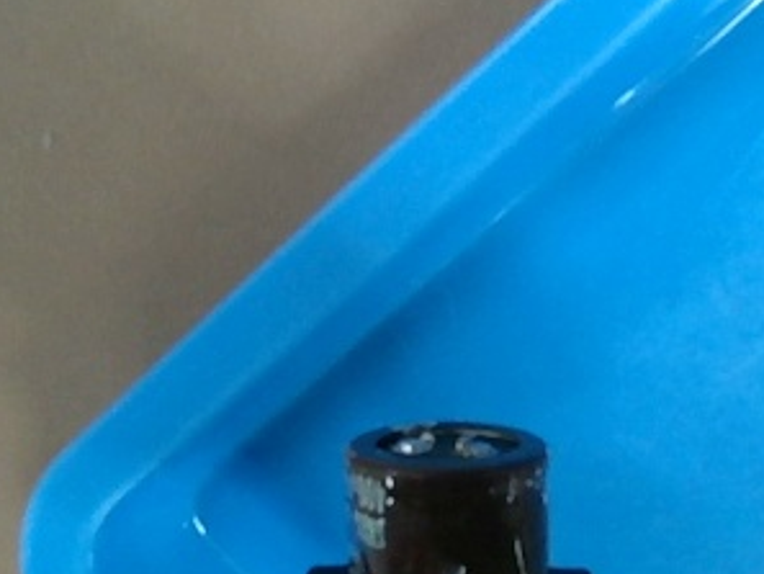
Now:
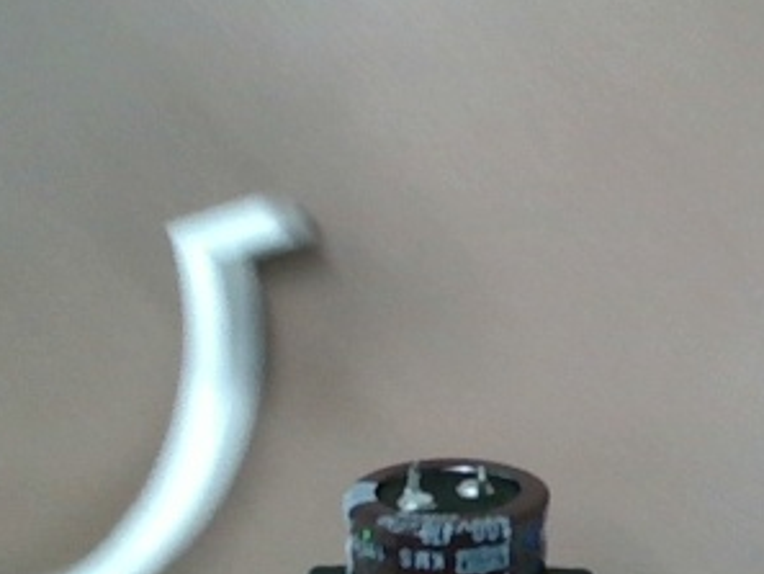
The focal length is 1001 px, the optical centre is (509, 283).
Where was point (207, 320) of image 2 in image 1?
out of view
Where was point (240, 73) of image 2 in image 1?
out of view
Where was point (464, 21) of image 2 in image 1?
out of view
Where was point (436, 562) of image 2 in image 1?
moved
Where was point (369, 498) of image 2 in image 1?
moved
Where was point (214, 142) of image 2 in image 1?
out of view
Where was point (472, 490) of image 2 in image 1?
moved
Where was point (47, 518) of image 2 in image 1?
out of view
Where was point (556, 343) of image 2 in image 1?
out of view
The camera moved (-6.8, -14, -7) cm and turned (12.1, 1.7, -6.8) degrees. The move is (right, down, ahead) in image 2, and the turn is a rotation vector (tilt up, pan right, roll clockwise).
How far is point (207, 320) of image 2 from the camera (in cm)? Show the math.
Match in image 1: out of view, so can't triangulate
Depth ≈ 23.6 cm
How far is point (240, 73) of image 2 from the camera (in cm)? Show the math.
Match in image 1: out of view, so can't triangulate
Depth ≈ 25.7 cm
